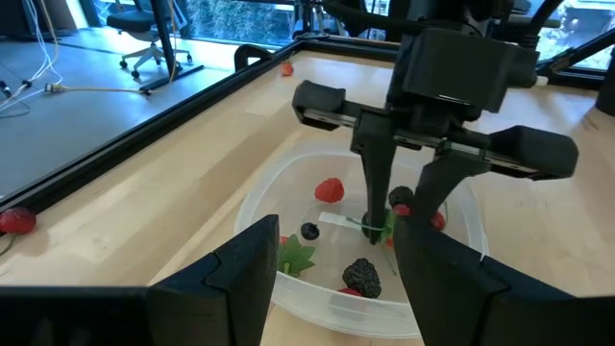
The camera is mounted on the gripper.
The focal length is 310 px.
camera to the point at 261,85 distance pls
A: 22 cm
B: 14 cm
C: 55 cm
D: 35 cm
C
What's the distance between the point at 411,97 and the frame rail located at 96,171?
A: 67 cm
B: 32 cm
C: 7 cm
D: 15 cm
B
Measure the straight-line distance from the point at 82,242 to the point at 424,181.
A: 63 cm
B: 42 cm
C: 96 cm
D: 27 cm
D
Let me know whether the point at 370,259 is farther from the camera than 40 cm.
A: Yes
B: No
B
